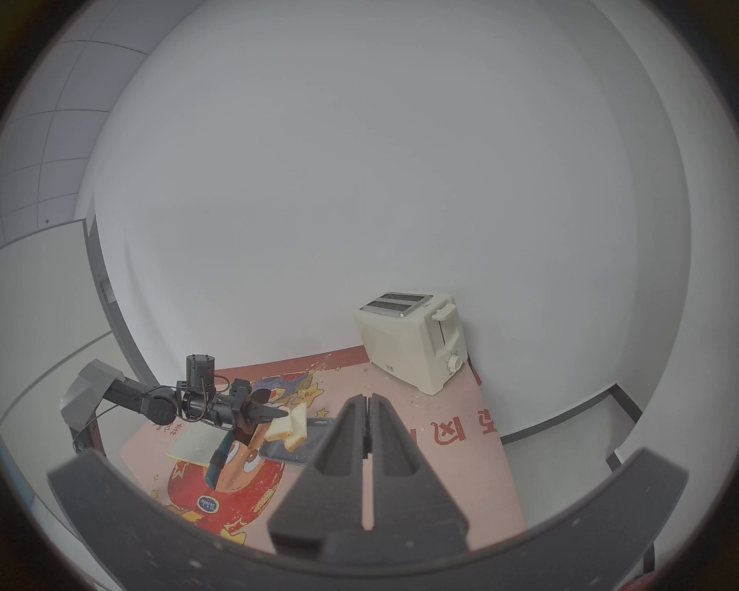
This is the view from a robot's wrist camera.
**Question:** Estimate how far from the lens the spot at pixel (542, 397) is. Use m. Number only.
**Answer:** 0.559

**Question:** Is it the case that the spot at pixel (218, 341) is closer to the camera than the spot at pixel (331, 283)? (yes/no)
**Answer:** no

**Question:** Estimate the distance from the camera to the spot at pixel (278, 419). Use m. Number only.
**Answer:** 0.299

